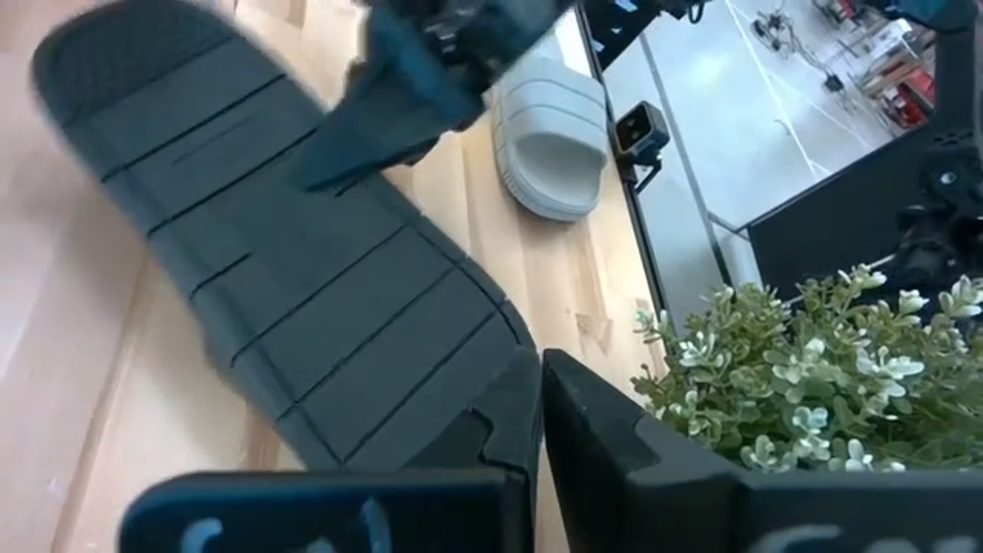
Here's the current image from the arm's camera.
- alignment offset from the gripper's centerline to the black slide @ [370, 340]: 6 centimeters to the left; 4 centimeters down.
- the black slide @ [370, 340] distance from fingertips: 11 centimeters.
